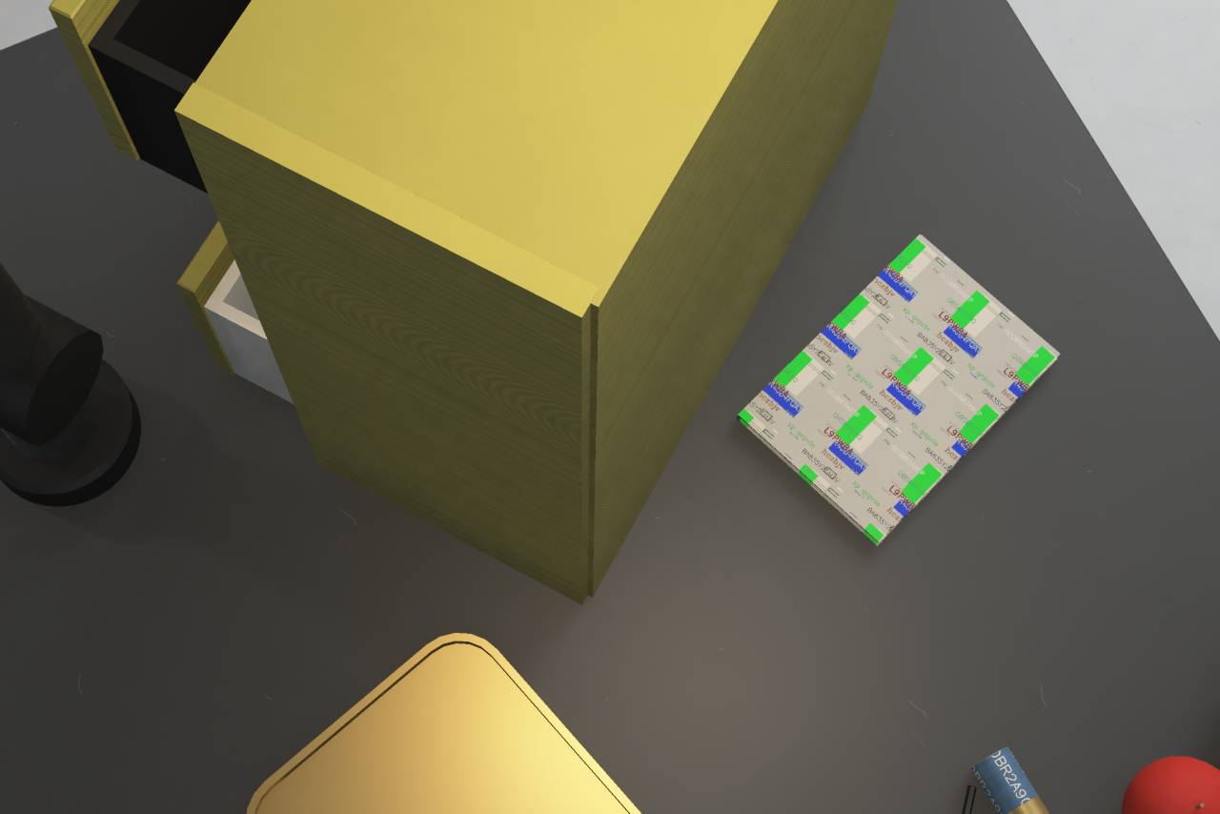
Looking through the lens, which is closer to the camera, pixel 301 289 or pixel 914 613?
pixel 301 289

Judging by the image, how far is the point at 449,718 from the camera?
1.239m

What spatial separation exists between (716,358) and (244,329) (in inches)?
11.50

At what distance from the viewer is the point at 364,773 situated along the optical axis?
1.227 meters

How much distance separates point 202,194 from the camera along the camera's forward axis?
135.5 cm

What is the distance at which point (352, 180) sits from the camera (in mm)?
828

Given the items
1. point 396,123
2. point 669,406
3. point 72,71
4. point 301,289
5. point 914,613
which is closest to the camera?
point 396,123

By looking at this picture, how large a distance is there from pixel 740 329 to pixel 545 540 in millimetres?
230

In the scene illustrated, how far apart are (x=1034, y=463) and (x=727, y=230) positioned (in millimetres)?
354

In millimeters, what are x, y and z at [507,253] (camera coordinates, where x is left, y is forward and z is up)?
(41, 818, 62)

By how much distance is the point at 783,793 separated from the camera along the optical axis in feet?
4.034

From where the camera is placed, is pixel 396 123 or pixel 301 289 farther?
pixel 301 289

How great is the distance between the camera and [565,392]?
90.5 cm

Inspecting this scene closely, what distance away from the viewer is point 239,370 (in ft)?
4.216

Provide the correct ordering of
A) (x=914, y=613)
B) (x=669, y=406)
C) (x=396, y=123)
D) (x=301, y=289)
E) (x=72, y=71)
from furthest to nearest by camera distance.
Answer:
(x=72, y=71) → (x=914, y=613) → (x=669, y=406) → (x=301, y=289) → (x=396, y=123)

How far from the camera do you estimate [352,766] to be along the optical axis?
4.030 feet

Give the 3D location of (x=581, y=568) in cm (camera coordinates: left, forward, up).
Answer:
(1.6, 118.2, -9.4)

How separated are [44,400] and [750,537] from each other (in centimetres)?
43.8

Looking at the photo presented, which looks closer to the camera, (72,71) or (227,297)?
(227,297)

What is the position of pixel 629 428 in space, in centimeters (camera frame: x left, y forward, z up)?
(-1.0, 105.9, -1.1)

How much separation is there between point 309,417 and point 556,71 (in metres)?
0.408

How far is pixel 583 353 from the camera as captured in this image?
851mm

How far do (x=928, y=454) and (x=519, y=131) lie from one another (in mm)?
534
